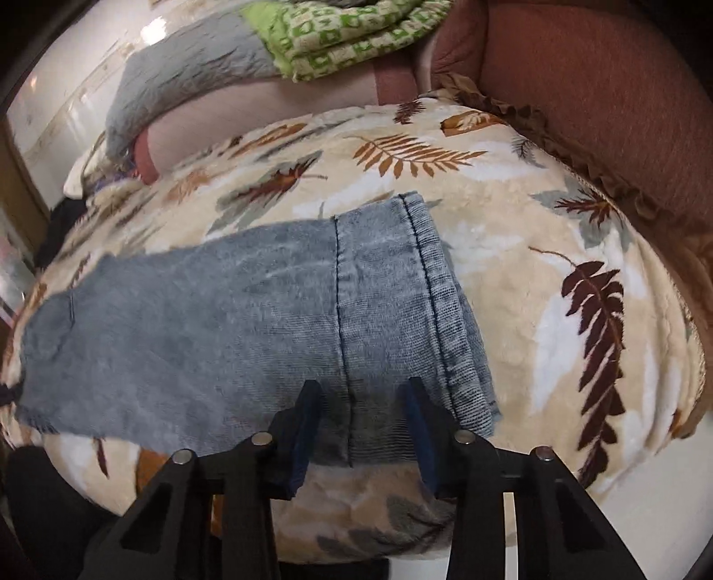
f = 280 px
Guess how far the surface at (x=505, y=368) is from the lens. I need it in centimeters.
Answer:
12.5
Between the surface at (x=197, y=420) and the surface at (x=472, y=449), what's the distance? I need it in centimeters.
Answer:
13.6
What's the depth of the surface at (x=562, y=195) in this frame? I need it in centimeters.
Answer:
20.8
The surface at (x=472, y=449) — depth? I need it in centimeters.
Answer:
7.0
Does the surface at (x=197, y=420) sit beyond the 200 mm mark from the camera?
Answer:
no
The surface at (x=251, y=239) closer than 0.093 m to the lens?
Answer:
no
